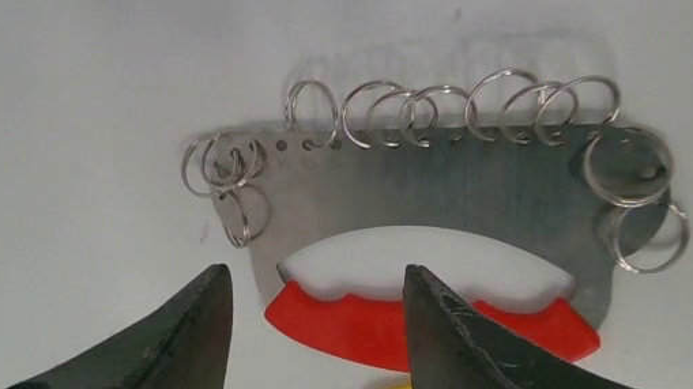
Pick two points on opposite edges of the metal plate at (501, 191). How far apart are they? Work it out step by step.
Real size ~ 12.0 cm
Edges: (239, 200), (596, 226)
Size in the image = sqrt((596 - 239)**2 + (226 - 200)**2) = 358 px
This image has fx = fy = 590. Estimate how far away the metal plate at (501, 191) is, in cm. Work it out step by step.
Distance = focal length * real size / size in the image = 590 * 12.0 / 358 = 19.8 cm
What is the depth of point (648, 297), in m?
0.178
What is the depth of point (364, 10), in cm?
18.1
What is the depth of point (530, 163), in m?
0.178
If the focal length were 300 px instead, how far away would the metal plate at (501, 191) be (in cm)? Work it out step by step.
Distance = focal length * real size / size in the image = 300 * 12.0 / 358 = 10.1 cm
